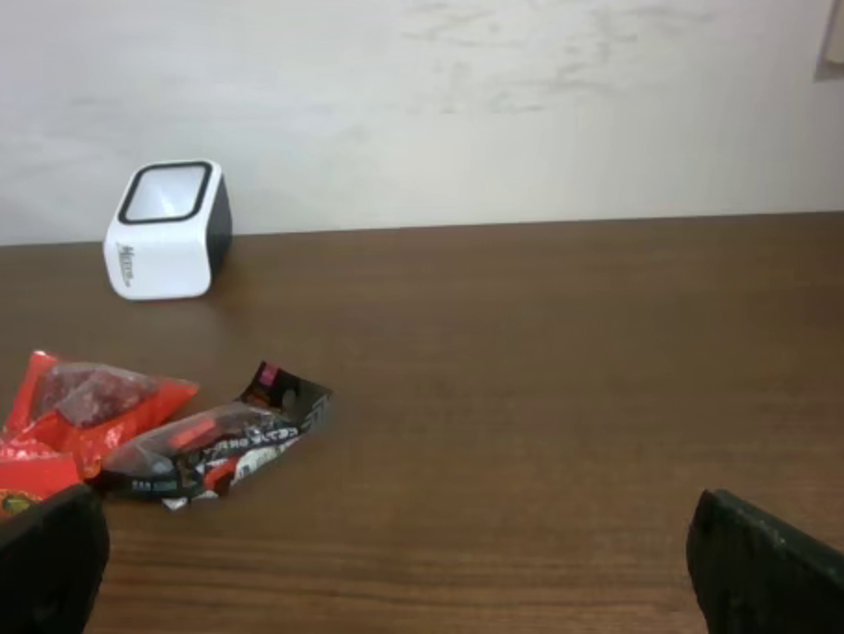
how far left or right do the fingers have to go to be in line with the dark packet
Tell me briefly.
That's 11.2 cm left.
tcp to the dark packet along the approach axis, how far
Tell me briefly.
Approximately 17.3 cm.
